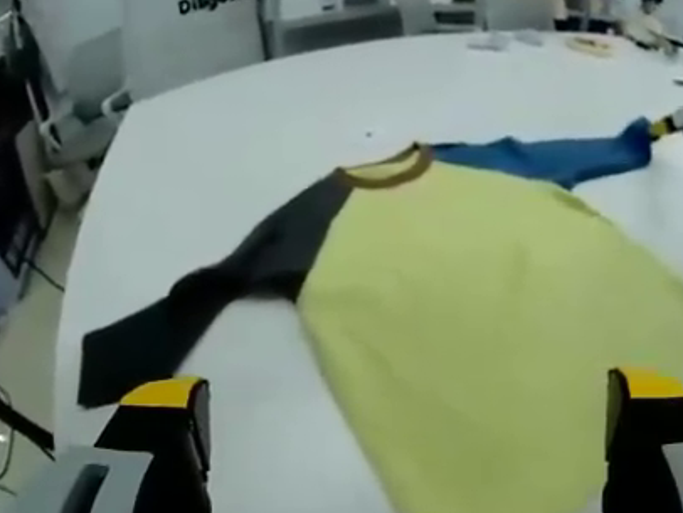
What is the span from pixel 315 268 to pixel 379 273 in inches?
2.37

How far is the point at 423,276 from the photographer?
31.7cm

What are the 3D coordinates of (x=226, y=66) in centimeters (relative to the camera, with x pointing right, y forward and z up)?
(-87.7, 221.5, 131.5)

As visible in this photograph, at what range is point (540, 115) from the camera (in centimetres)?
53.4

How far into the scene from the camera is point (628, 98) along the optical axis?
59.5 centimetres

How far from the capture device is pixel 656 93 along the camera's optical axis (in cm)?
63.0

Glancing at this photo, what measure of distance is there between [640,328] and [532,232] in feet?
0.511

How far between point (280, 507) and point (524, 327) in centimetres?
23.6

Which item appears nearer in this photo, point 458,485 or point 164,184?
point 458,485

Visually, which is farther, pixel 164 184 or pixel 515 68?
pixel 515 68

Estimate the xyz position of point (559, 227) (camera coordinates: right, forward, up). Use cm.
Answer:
(23.7, 33.8, 2.7)

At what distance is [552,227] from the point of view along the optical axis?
0.340m

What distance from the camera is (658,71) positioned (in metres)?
0.806

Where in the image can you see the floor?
(36, 300)

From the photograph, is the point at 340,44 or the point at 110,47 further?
the point at 340,44

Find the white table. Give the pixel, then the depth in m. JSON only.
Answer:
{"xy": [238, 130], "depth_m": 0.588}

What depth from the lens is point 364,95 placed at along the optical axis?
0.642 m

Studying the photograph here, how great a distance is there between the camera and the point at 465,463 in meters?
0.203

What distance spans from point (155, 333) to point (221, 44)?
2466 mm
